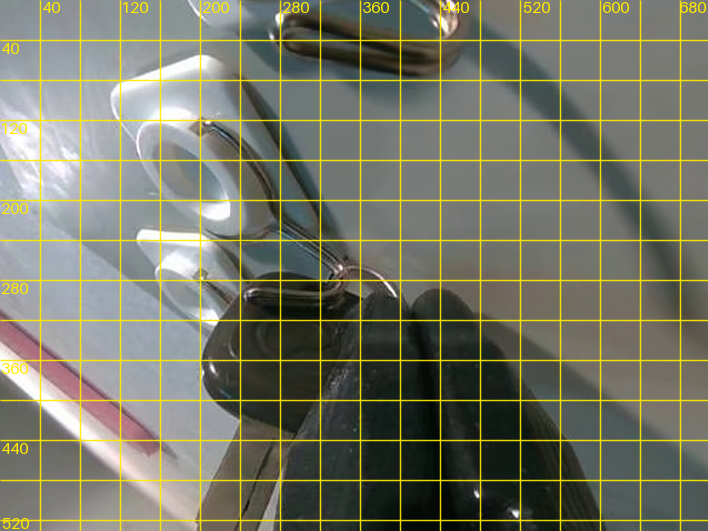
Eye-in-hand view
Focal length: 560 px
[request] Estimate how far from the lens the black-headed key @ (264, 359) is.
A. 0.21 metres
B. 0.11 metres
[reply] B
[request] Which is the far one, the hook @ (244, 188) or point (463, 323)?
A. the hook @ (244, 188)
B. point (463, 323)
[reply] A
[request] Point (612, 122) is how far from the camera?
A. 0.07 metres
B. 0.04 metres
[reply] A
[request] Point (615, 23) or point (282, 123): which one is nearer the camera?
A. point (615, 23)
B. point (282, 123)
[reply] A
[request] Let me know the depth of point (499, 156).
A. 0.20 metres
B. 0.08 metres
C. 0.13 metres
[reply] B
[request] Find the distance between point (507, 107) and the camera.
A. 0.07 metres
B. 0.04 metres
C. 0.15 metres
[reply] A
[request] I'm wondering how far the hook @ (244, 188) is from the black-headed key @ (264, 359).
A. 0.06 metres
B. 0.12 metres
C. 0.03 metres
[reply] C
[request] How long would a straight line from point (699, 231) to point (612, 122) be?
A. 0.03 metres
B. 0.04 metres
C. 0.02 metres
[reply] C
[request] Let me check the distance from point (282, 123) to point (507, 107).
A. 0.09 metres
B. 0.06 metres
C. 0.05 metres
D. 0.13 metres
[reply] C
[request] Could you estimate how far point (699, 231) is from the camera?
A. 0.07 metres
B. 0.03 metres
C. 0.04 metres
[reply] A
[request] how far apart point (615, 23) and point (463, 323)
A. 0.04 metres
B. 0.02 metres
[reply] A
